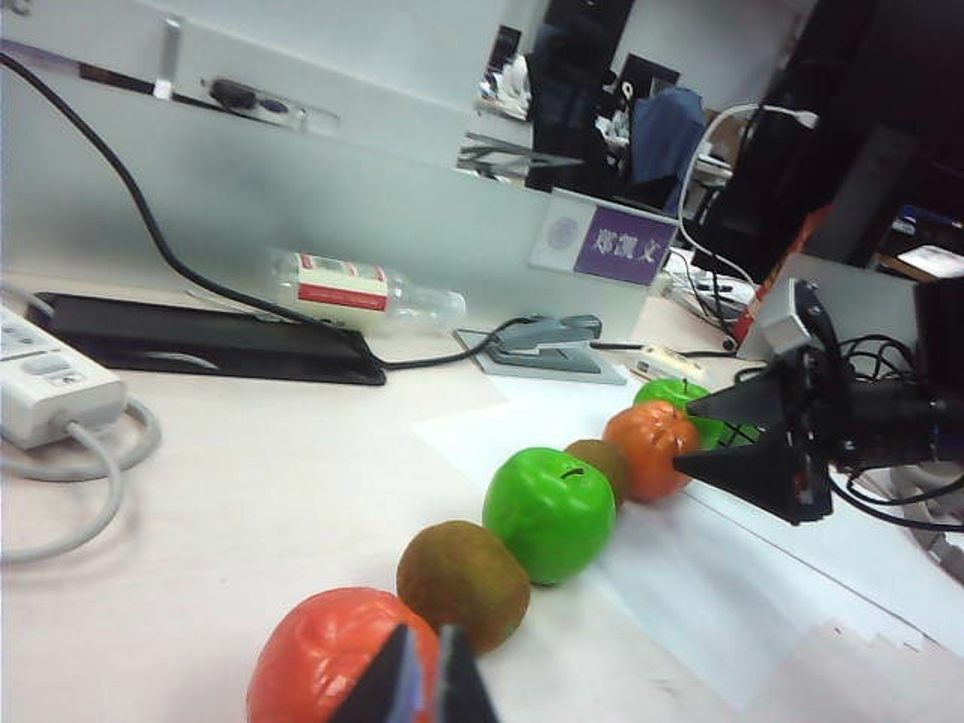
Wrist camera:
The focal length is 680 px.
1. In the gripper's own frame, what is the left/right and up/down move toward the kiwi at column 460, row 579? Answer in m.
left 0.010 m and down 0.179 m
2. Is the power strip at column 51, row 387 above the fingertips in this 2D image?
yes
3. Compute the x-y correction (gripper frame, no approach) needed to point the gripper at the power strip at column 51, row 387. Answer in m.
left 0.236 m and down 0.115 m
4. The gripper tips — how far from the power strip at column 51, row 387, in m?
approx. 0.367 m
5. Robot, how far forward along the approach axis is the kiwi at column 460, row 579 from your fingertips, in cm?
approx. 18.0 cm
